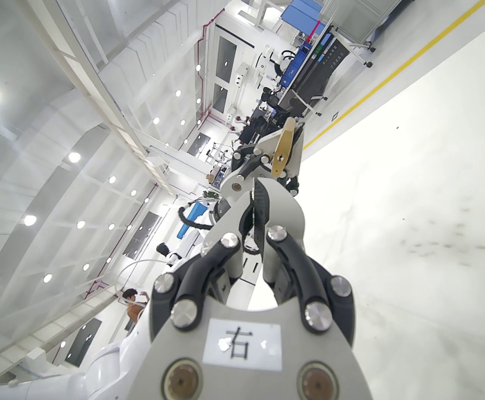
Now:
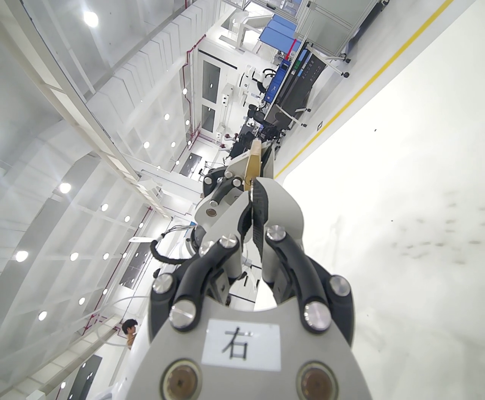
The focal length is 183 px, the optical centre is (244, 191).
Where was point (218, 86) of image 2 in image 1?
[233, 65]
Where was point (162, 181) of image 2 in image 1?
[169, 159]
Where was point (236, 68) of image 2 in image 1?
[253, 47]
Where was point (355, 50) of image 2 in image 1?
[382, 39]
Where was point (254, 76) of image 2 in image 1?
[271, 57]
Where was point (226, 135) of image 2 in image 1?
[237, 118]
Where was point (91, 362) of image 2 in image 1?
[91, 325]
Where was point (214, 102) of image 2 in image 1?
[227, 81]
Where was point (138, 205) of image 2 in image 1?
[145, 180]
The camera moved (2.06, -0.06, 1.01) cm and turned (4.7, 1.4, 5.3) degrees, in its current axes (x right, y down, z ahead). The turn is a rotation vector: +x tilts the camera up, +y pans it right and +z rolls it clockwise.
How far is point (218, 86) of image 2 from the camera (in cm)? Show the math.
Match in image 1: (233, 65)
Lens distortion: small
Without the rotation = (233, 65) rotated by (-4.7, -1.4, -5.3) degrees = (219, 87)
Disparity in x = 219 - 218 = 1 px, too small to triangulate
Depth ≈ 546.1 cm
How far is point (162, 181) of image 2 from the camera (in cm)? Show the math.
Match in image 1: (169, 159)
Lens distortion: small
Without the rotation = (169, 159) rotated by (-4.7, -1.4, -5.3) degrees = (163, 181)
Disparity in x = 163 - 162 = 1 px, too small to triangulate
Depth ≈ 443.3 cm
